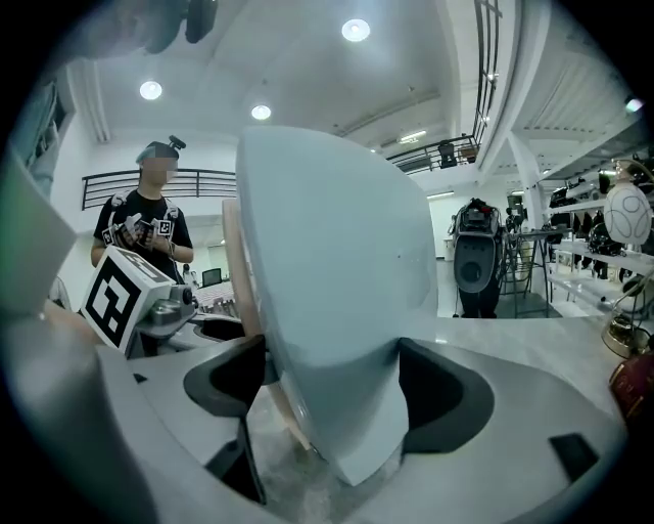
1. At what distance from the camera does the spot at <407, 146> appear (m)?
5.857 meters
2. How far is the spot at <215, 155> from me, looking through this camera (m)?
3.368 meters
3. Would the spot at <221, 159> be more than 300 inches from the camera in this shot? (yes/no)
no
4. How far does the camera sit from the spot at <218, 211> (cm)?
330.7 centimeters
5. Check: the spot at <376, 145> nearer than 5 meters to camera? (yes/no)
no
